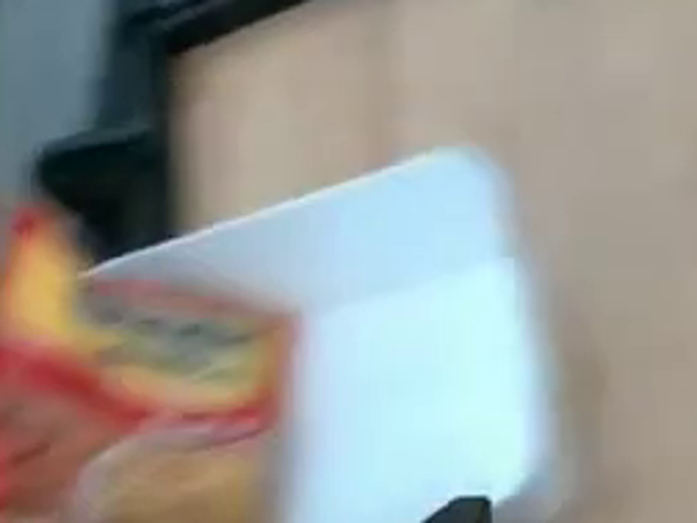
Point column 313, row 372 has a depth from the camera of 429 mm.
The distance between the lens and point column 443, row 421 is 387 mm.
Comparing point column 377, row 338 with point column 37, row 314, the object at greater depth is point column 377, row 338.
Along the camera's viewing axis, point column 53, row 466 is 333 mm out.
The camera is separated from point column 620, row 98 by 416 mm.
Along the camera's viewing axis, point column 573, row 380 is 369 mm out.
